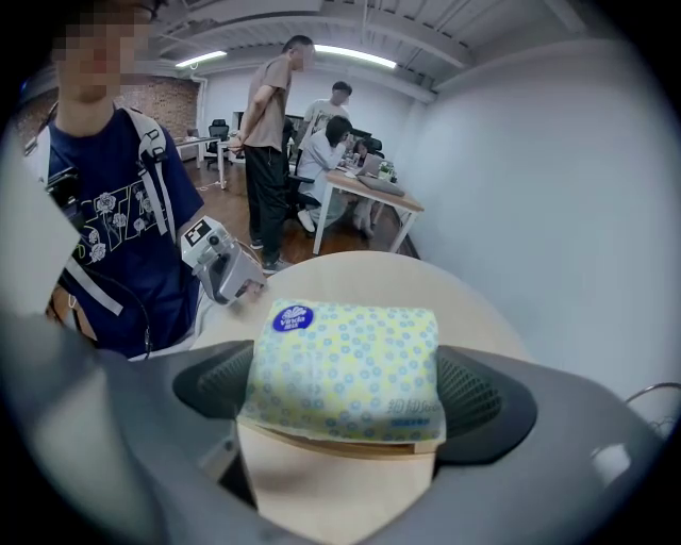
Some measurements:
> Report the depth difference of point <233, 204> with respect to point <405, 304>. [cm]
138.2 cm.
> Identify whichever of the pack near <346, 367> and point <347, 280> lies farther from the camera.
Point <347, 280>.
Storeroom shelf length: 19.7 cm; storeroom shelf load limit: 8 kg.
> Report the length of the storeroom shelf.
The storeroom shelf is 19.7 cm long.
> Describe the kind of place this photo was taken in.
An indoor office or workspace
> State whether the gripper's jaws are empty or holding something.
The gripper's jaws are holding a soft patterned package between them.
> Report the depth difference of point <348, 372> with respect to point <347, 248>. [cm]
-159.0 cm.
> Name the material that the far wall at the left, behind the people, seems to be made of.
Brick
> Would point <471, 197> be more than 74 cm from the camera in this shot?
Yes.
